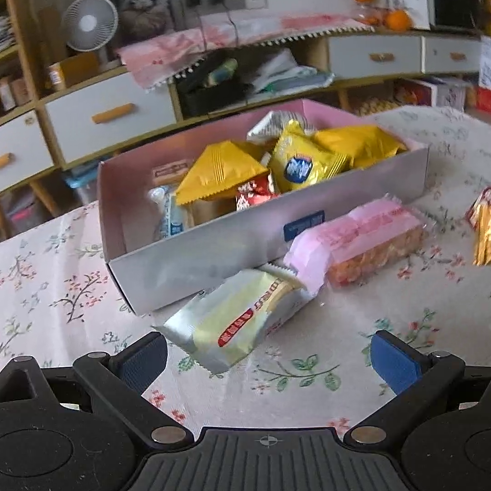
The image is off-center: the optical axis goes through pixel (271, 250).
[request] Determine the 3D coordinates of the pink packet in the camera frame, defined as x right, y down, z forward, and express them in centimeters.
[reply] (4.0, -0.2, 19.1)
